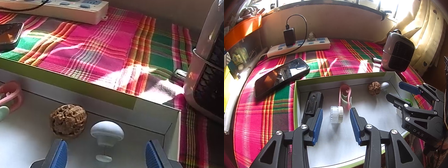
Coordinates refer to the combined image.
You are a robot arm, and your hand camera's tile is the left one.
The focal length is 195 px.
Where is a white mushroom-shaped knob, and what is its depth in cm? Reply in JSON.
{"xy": [106, 132], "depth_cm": 14.1}
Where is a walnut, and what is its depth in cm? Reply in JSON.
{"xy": [69, 119], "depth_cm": 13.9}
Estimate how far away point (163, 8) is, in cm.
40.3
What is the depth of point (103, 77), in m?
0.222
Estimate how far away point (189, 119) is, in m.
0.192
